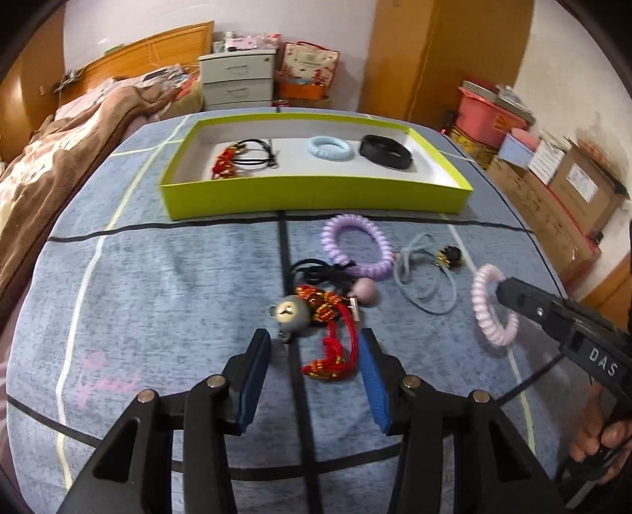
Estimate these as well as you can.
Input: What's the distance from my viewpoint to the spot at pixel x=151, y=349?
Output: Approximately 4.3 in.
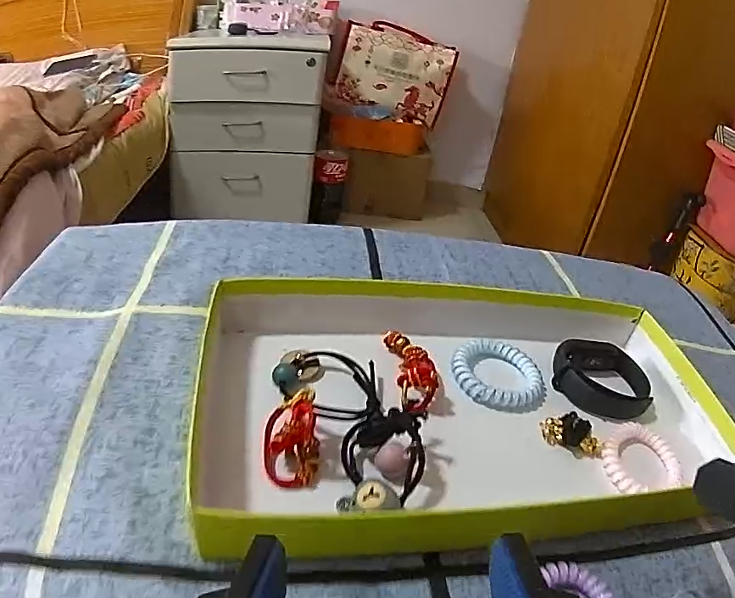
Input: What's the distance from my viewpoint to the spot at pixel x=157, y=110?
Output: Approximately 46.9 in.
